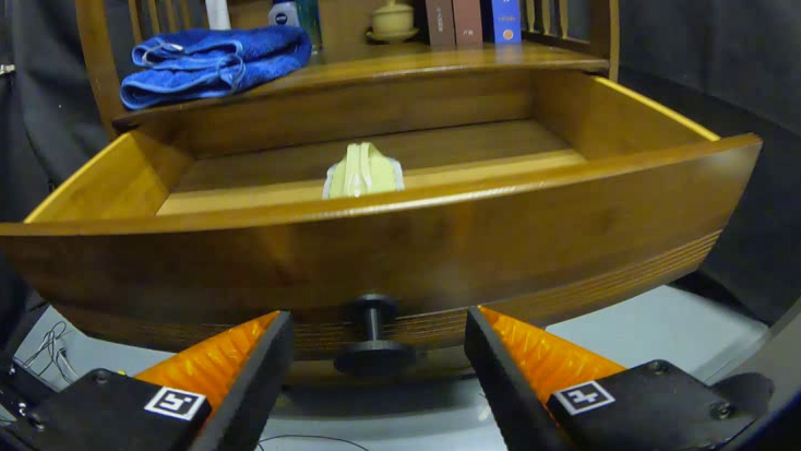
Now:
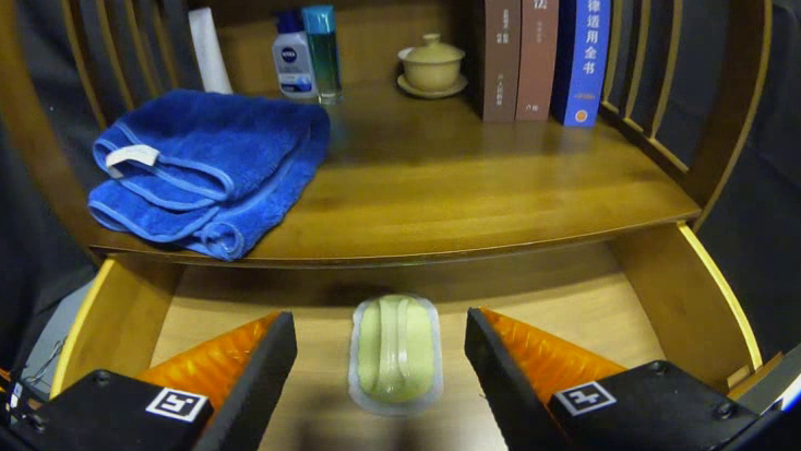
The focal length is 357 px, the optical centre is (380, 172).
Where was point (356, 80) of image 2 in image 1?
[335, 42]
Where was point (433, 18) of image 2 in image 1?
out of view
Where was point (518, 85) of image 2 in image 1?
[454, 16]
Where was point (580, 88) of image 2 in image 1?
[501, 13]
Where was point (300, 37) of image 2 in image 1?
[290, 4]
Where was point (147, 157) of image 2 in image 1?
[175, 48]
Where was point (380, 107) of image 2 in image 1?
[352, 53]
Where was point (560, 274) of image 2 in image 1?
[514, 148]
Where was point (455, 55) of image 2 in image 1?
[408, 7]
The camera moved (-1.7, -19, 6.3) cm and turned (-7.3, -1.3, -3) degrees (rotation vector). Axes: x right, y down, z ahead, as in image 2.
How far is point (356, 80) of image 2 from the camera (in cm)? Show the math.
Same point in image 1: (335, 42)
Lens distortion: too large to triangulate
Estimated depth ≈ 50.0 cm
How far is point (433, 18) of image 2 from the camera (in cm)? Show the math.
Same point in image 1: out of view, so can't triangulate
Estimated depth ≈ 43.8 cm
